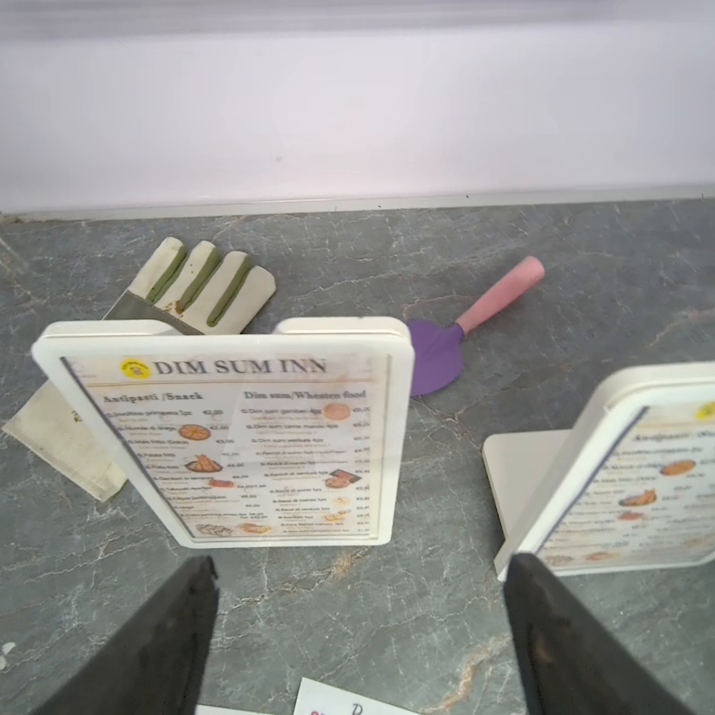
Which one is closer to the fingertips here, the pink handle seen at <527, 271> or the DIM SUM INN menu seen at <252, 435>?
The closer one is the DIM SUM INN menu.
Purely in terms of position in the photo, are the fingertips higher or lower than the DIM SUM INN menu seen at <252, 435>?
The fingertips are lower in the photo.
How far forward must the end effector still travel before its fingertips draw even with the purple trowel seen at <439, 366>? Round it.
Around 29 cm to go.
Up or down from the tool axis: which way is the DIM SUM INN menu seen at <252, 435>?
The gripper should go down.
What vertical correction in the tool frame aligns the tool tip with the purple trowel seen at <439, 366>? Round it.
Move 10 cm down.
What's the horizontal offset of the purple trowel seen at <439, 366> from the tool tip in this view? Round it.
Maybe 9 cm right.
